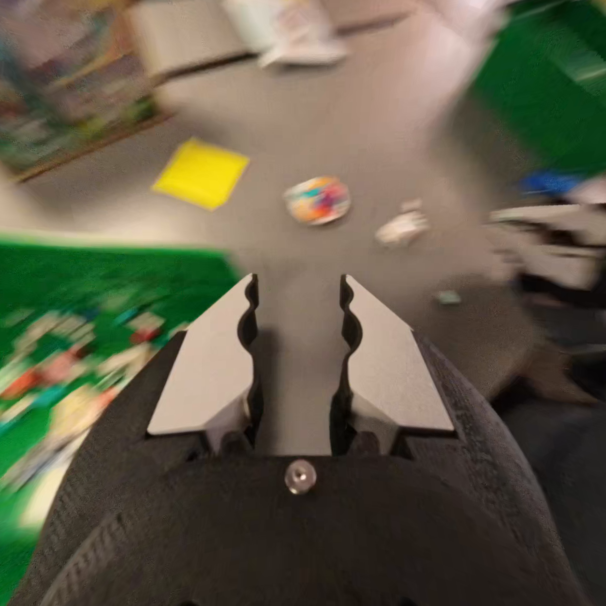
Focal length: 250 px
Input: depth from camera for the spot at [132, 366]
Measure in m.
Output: 0.227
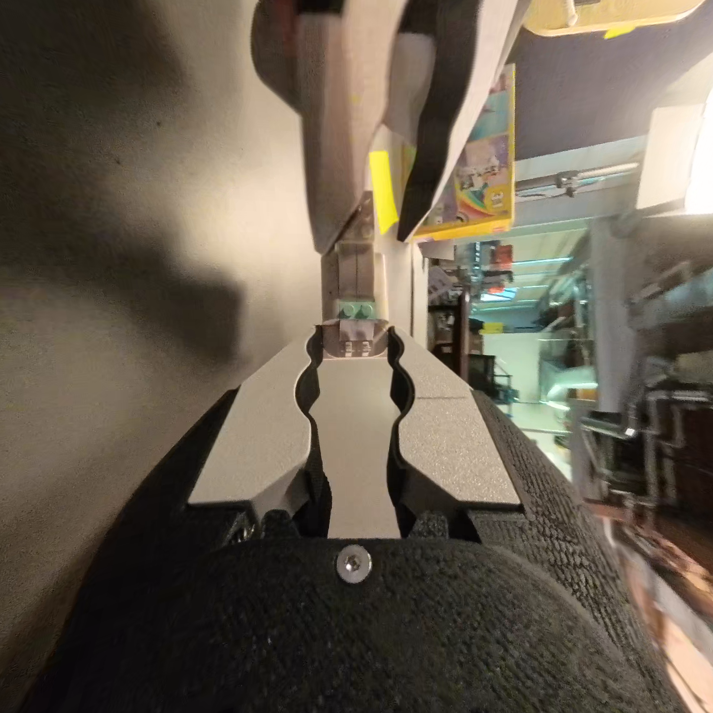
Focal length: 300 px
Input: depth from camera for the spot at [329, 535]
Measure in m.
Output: 0.212
